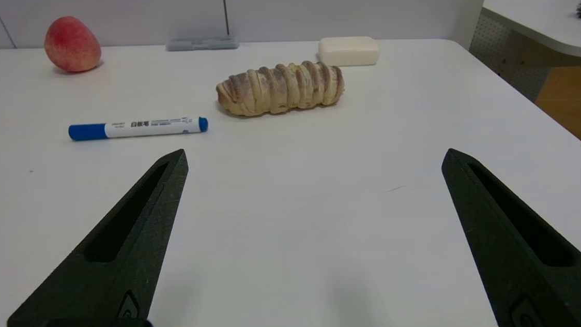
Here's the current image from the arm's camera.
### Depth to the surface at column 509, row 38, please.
84.5 centimeters.

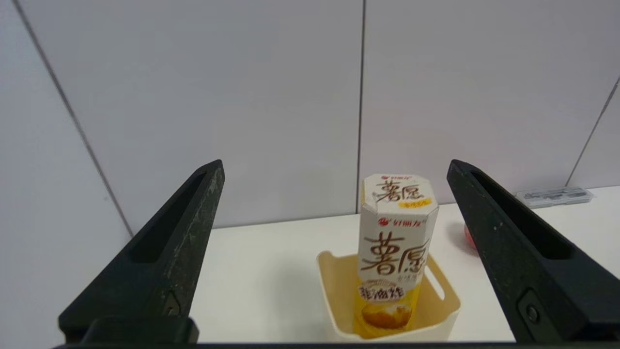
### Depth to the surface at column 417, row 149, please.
50.3 centimeters.

